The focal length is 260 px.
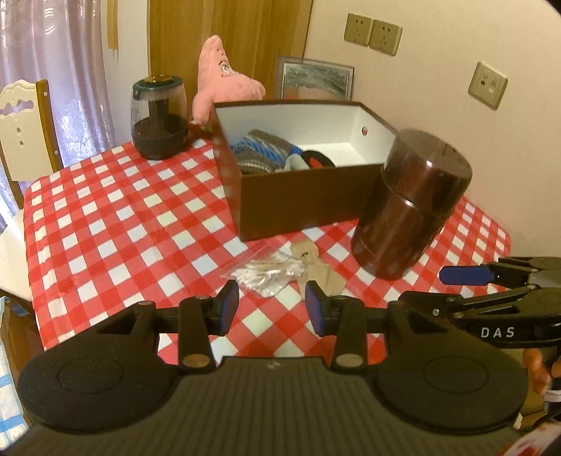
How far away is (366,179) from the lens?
14.57 inches

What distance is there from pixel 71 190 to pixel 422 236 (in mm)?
607

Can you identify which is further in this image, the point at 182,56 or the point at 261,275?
the point at 182,56

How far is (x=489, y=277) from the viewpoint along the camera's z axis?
0.17 metres

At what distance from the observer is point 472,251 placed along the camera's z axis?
1.375 feet

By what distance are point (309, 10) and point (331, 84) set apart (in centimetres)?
29.0

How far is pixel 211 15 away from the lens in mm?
464

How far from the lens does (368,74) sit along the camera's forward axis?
2.050 ft

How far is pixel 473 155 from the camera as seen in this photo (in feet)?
1.64

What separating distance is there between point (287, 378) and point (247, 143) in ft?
1.45

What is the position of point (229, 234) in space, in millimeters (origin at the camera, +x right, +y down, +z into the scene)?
(-66, 18, 396)

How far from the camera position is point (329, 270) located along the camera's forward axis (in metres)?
0.34

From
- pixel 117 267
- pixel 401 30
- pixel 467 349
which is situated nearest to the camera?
pixel 467 349

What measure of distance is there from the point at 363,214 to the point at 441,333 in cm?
31.3

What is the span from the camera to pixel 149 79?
1.364 feet

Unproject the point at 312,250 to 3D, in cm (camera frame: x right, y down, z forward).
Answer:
(5.6, 3.9, 36.6)

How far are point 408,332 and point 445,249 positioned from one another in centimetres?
44.7

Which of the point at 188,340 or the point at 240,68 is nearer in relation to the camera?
the point at 188,340

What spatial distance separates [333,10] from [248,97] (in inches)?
17.15

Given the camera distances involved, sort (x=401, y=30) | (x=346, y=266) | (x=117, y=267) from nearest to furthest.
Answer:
(x=117, y=267) < (x=346, y=266) < (x=401, y=30)

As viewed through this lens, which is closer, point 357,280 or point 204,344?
point 204,344

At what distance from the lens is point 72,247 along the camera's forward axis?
32.3 centimetres

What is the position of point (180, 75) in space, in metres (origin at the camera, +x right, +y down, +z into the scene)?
(-0.222, -0.351, 0.527)
